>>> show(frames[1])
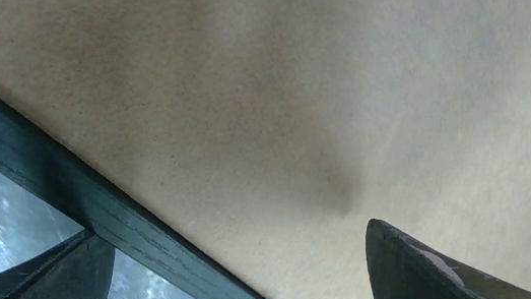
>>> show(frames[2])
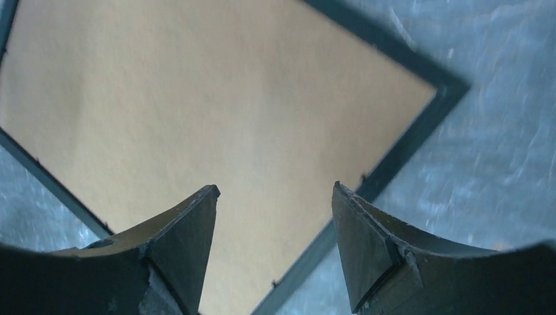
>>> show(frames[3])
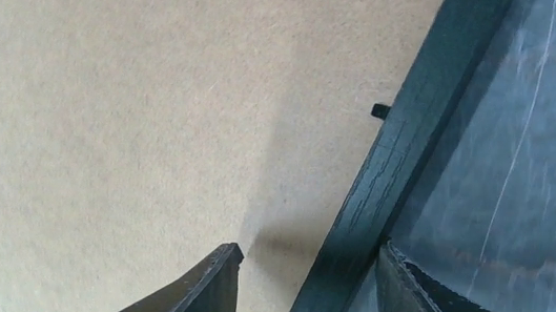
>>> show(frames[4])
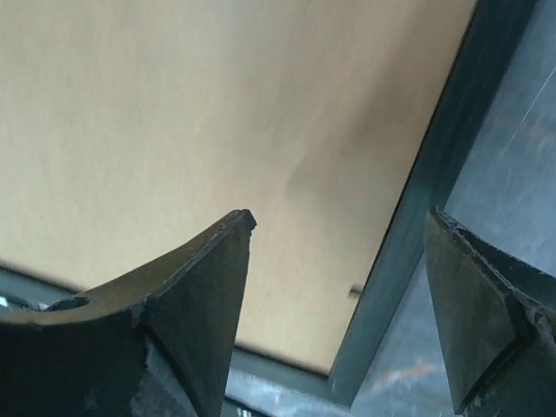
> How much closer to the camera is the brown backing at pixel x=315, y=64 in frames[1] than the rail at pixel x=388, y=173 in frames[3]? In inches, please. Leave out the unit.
0.9
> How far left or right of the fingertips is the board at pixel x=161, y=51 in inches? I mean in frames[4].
left by 2.4
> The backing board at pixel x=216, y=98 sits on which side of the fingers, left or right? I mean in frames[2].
left
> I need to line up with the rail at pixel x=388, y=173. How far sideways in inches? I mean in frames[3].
right by 1.0
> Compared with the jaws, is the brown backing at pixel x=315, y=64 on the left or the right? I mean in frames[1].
right
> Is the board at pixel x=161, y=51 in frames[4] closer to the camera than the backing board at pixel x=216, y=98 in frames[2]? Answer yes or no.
yes
